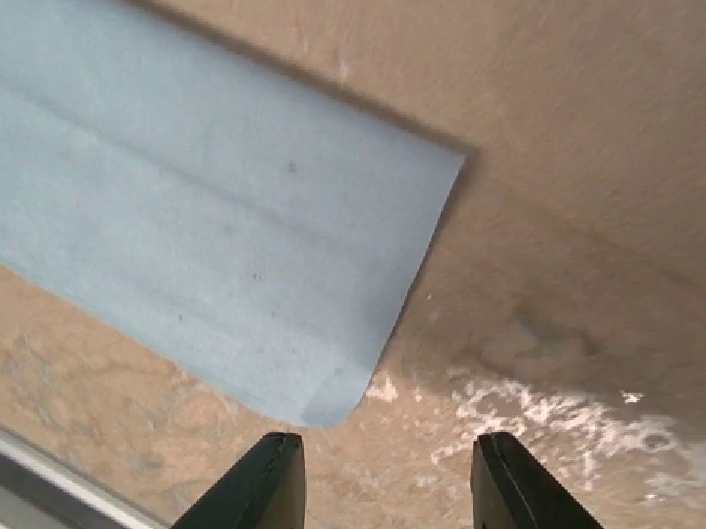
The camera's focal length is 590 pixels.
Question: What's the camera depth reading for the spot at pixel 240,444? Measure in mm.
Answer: 138 millimeters

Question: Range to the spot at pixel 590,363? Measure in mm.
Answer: 103 millimeters

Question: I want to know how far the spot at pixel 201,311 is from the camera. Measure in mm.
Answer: 128 millimeters

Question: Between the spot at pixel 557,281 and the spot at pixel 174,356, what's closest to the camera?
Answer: the spot at pixel 557,281

